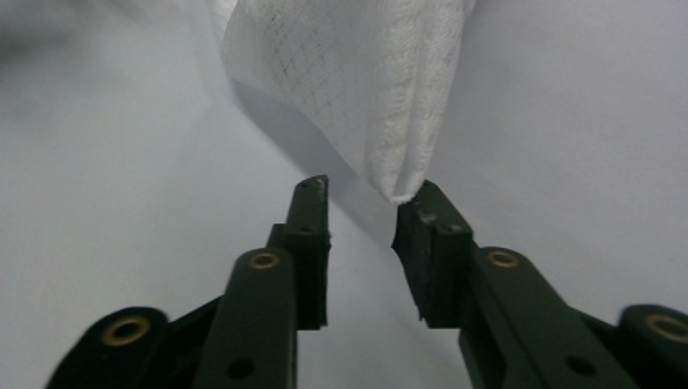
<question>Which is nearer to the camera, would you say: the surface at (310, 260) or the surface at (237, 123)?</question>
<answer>surface at (310, 260)</answer>
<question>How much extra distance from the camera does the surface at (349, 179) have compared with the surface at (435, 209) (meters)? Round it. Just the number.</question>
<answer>0.07</answer>
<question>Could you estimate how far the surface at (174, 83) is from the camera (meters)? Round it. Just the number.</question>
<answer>0.21</answer>
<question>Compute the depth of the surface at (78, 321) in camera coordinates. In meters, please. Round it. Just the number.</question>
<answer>0.16</answer>
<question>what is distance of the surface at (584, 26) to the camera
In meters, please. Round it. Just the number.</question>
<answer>0.17</answer>
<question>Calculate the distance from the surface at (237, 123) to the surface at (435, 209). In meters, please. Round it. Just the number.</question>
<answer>0.13</answer>
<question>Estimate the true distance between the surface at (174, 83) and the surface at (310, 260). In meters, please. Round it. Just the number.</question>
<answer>0.18</answer>
